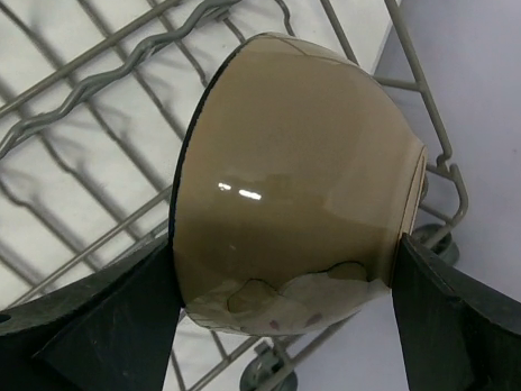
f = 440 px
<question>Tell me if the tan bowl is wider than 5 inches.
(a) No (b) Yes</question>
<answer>a</answer>
